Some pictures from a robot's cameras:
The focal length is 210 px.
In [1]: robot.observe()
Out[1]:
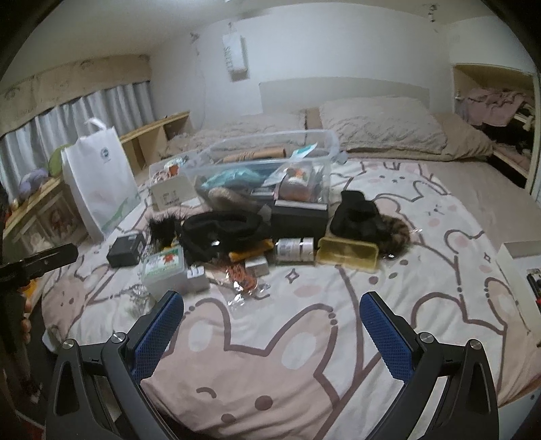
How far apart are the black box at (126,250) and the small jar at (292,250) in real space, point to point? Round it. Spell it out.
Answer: seventeen inches
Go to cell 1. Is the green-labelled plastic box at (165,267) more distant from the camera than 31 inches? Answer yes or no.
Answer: no
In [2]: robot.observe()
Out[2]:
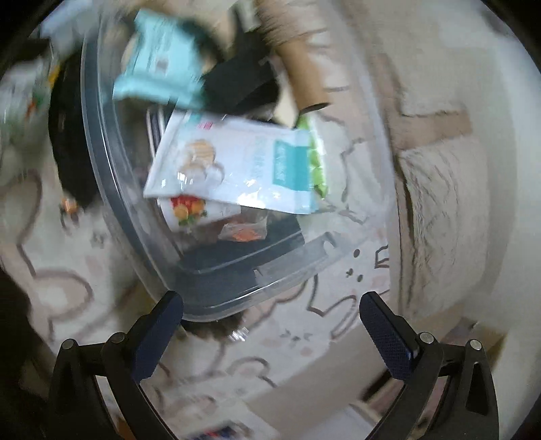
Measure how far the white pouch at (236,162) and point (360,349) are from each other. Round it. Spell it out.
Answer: thirty inches
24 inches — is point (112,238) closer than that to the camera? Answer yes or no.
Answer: yes
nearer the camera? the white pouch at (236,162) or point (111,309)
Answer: the white pouch at (236,162)
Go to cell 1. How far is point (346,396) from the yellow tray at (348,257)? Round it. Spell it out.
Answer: eleven inches
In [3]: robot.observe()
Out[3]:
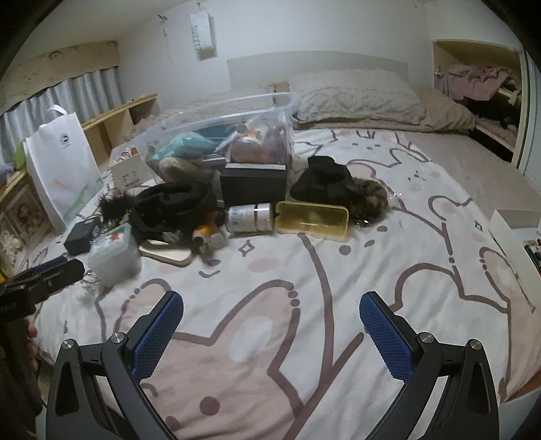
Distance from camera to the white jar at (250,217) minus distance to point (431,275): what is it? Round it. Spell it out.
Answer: four inches
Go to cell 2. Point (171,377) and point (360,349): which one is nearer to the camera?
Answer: point (171,377)
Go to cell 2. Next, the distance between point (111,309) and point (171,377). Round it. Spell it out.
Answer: eight inches
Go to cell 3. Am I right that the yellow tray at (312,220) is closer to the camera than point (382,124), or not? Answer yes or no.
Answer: yes
